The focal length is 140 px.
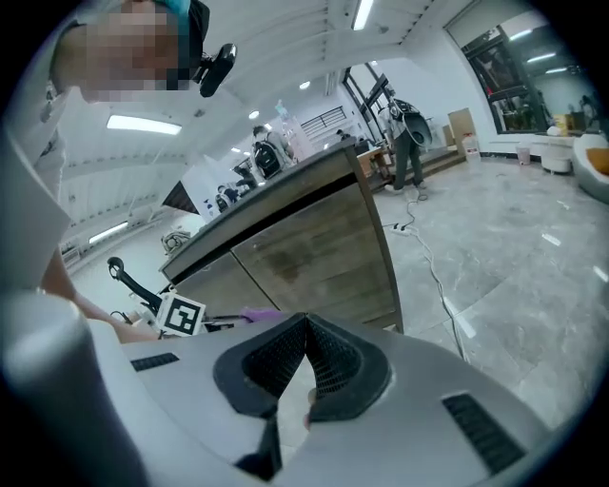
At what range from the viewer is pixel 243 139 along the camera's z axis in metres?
2.95

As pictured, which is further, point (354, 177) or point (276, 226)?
point (276, 226)

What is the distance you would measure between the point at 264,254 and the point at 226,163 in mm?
4151

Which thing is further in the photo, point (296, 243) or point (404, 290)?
point (404, 290)

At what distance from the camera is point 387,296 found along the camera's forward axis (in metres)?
0.40

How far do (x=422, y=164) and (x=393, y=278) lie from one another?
298.7 cm

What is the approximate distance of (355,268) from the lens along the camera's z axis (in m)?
0.37

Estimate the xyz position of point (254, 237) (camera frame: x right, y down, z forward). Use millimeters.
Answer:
(-128, -14, 350)

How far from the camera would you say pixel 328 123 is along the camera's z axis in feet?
16.49

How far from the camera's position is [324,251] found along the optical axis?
1.160 ft

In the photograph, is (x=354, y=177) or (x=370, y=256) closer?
(x=354, y=177)

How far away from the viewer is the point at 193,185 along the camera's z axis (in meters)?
2.90

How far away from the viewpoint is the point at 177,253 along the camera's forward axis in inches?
15.03

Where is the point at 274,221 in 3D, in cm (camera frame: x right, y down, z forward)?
(-7.2, -5.1, 33.2)

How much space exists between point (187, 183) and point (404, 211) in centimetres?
445.8

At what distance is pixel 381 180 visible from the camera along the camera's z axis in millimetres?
2499

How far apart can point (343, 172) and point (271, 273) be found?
31.2 cm
